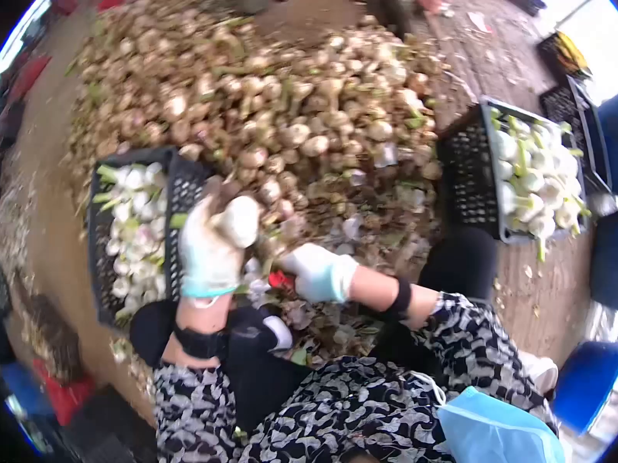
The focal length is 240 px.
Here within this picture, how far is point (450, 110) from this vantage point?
21.60 inches

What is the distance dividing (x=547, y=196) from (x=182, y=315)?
0.649 m

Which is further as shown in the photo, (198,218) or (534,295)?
(534,295)

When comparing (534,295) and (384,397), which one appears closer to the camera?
(384,397)

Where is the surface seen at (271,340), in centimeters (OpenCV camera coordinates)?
(-8.9, 25.3, 50.6)

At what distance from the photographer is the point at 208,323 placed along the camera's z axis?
0.242 metres

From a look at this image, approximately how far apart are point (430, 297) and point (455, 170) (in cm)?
39.6

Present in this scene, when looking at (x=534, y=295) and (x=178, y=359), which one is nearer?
(x=178, y=359)

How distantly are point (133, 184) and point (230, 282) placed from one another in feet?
1.389

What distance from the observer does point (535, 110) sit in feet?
1.668

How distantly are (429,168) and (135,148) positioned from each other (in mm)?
735

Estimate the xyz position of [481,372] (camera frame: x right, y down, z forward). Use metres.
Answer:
(0.183, 0.157, 0.172)

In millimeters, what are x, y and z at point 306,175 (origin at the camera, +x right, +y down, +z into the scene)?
(-7, -146, 612)

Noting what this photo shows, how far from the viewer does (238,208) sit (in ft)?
0.923

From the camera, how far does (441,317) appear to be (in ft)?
0.817

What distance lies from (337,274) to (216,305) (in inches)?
5.75

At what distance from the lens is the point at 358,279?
0.903ft

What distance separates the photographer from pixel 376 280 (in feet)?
0.905

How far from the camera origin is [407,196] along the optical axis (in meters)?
0.579

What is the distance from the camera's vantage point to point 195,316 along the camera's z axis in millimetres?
231

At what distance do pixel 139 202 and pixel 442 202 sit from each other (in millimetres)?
790
